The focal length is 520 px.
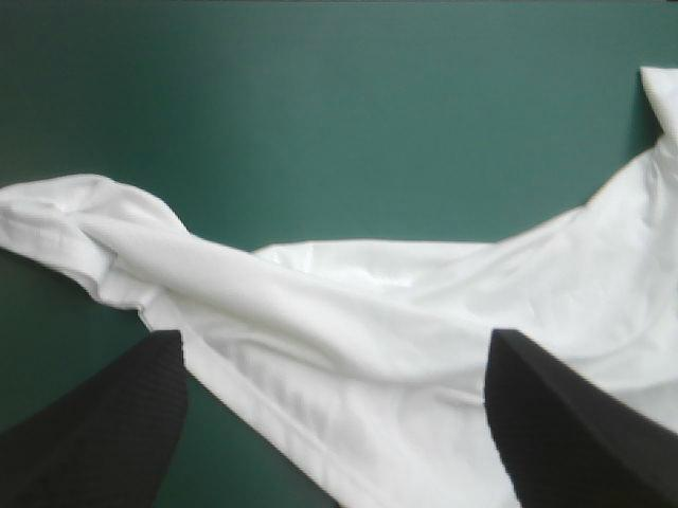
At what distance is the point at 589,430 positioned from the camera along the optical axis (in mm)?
77

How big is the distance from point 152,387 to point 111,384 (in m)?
0.011

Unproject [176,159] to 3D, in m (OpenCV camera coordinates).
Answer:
(-0.129, -0.056, 0.429)

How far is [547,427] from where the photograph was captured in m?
0.091

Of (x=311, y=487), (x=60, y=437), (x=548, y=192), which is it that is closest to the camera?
(x=60, y=437)

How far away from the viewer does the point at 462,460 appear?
14.45 inches

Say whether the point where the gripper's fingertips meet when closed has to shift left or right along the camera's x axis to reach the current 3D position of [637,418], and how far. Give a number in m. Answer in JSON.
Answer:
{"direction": "right", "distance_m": 0.045}

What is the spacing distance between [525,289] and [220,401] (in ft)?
0.820

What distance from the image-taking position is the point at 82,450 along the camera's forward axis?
7.4 cm

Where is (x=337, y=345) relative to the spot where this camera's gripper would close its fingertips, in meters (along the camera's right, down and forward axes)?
(0.000, 0.054, 0.260)

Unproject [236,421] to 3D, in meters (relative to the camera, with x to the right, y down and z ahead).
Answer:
(-0.066, 0.132, 0.357)

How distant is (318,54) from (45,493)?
473 mm

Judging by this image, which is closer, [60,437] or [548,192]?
[60,437]

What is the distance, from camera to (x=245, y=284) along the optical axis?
0.380 m

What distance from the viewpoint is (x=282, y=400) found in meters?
0.362

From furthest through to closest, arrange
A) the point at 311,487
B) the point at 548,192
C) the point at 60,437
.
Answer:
the point at 548,192 → the point at 311,487 → the point at 60,437

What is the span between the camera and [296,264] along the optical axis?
0.405 meters

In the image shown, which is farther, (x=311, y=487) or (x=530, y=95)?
(x=530, y=95)

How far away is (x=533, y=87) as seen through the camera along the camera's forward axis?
51.5 centimetres

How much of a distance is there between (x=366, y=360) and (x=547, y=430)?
29.8 cm

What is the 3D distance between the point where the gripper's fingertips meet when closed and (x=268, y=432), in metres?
0.263

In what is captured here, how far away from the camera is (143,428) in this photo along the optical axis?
9.6cm

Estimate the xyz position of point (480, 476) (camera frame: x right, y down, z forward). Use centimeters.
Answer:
(10.0, 17.2, 36.5)

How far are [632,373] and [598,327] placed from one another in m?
0.041

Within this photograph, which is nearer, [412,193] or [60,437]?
[60,437]

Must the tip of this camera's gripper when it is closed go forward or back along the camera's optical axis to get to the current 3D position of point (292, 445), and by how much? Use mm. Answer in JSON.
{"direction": "forward", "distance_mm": 235}

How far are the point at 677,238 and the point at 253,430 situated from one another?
0.379m
